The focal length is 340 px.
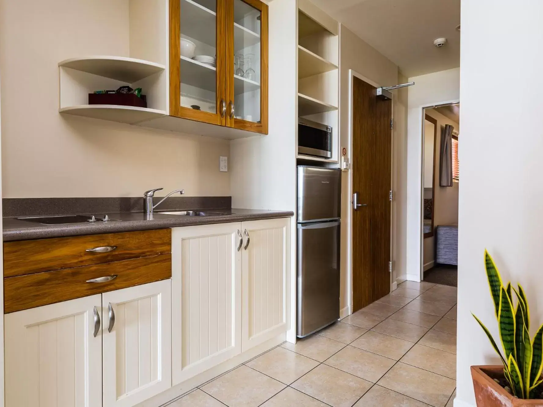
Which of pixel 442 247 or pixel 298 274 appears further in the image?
pixel 442 247

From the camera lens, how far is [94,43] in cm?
193

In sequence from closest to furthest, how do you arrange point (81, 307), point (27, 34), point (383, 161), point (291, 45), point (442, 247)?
1. point (81, 307)
2. point (27, 34)
3. point (291, 45)
4. point (383, 161)
5. point (442, 247)

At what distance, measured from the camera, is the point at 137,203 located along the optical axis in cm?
211

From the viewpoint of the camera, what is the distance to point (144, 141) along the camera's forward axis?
7.02ft

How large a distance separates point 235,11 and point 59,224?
1683mm

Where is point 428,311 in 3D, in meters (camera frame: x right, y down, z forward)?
(1.37, 0.94, 3.03)

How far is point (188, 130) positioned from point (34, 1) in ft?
3.35

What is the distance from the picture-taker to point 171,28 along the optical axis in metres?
1.81

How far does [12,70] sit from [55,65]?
208mm

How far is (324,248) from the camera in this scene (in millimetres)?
2540

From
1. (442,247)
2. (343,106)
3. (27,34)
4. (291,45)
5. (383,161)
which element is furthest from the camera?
(442,247)

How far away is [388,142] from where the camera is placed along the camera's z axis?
358 cm

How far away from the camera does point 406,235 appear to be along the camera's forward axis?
13.4ft

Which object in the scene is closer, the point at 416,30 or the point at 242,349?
the point at 242,349

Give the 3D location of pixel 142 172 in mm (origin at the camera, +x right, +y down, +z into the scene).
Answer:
(-811, -196, 2125)

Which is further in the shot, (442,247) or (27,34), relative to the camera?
(442,247)

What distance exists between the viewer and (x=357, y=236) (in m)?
3.02

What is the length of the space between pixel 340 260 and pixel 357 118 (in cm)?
123

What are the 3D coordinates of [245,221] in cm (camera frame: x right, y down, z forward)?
(-15, 11, 197)

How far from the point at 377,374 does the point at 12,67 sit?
248 cm

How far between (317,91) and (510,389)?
2.33 m

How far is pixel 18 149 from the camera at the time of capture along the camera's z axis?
1.64 metres
